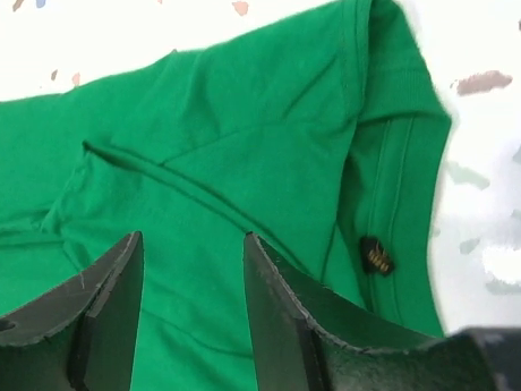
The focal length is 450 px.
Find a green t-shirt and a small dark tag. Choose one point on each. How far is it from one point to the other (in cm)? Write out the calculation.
Green t-shirt: pixel (298, 132), depth ≈ 20.0 cm
Small dark tag: pixel (376, 260), depth ≈ 20.5 cm
Difference across the image ≈ 6.9 cm
Depth difference = 20.5 − 20.0 = 0.5 cm
Distance = √(difference across the image² + depth difference²) = √(6.9² + 0.5²) = 6.9 cm
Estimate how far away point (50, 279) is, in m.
0.31
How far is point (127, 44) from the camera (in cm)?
26.7
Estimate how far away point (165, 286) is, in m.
0.26
